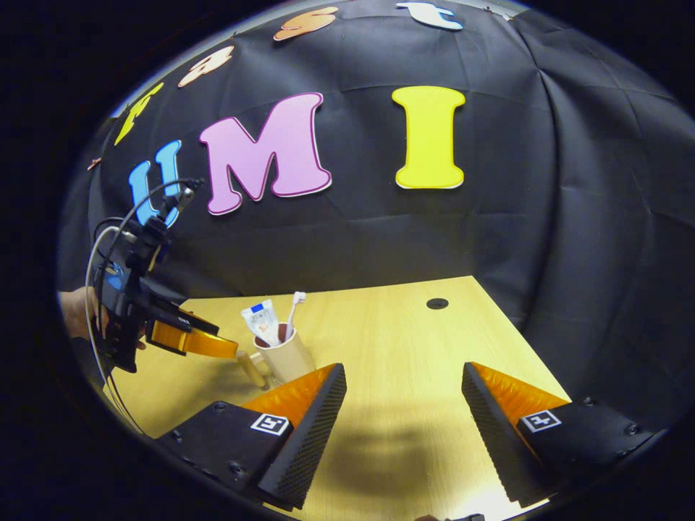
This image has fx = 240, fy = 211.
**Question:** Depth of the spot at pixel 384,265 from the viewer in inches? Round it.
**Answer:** 25 inches

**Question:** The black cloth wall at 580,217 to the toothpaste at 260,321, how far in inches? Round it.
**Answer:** 28 inches

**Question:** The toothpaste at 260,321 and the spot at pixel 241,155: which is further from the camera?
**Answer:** The spot at pixel 241,155

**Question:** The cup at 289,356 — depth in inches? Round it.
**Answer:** 13 inches

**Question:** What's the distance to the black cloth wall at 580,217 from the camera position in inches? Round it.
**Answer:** 13 inches

